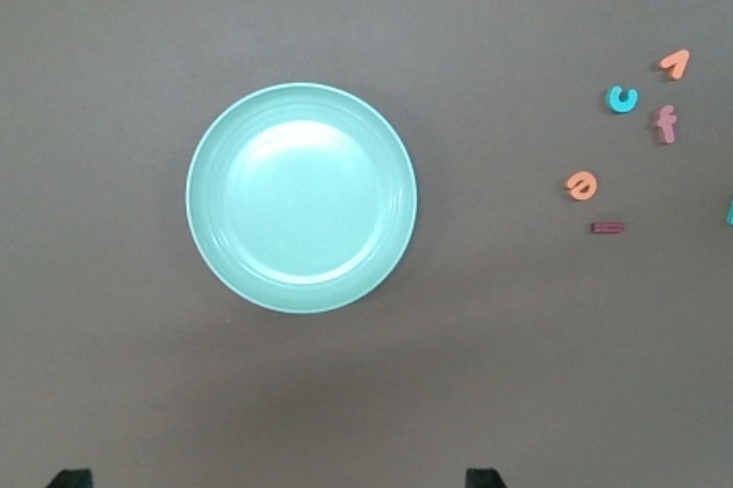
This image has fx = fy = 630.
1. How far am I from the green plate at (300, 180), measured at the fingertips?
approx 40.9 centimeters
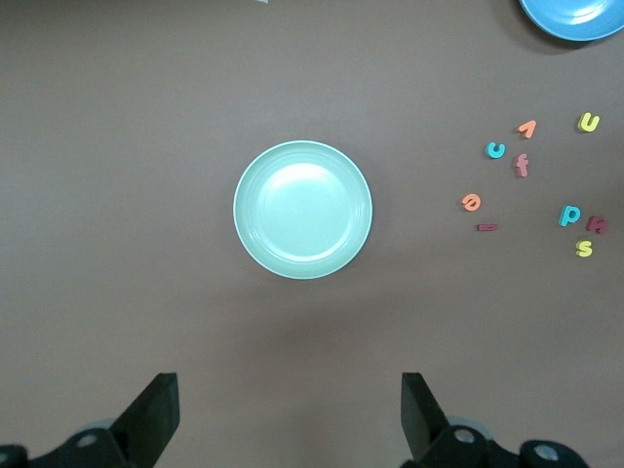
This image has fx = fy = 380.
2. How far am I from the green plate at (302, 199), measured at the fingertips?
approx 40.9 centimeters
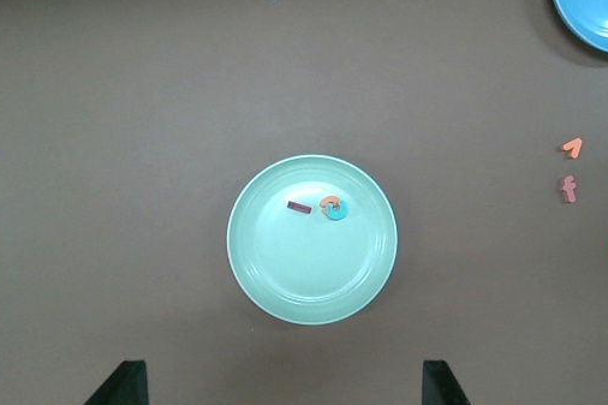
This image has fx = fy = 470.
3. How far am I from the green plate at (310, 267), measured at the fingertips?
approx 39.6 centimeters
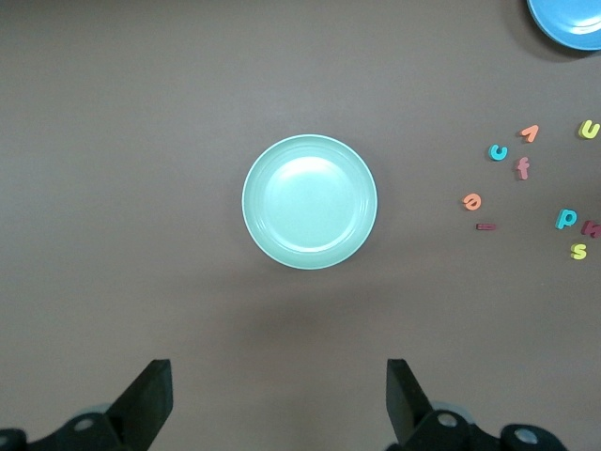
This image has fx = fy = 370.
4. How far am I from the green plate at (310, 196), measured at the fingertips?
approx 40.4 centimeters
